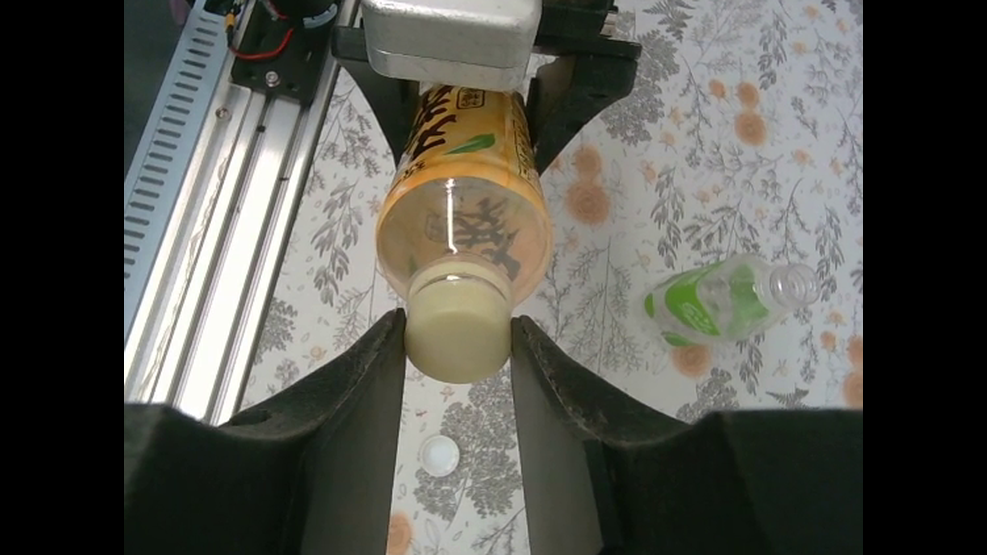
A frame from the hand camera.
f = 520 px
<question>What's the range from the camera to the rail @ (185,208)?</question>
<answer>41.4 cm</answer>
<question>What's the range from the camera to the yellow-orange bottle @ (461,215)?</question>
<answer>15.9 cm</answer>
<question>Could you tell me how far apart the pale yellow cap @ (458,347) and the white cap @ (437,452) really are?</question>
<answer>30.7 cm</answer>
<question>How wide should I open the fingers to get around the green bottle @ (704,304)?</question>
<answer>6.0 cm</answer>
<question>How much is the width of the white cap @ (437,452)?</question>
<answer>3.2 cm</answer>
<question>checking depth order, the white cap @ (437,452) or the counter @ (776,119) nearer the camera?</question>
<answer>The white cap</answer>
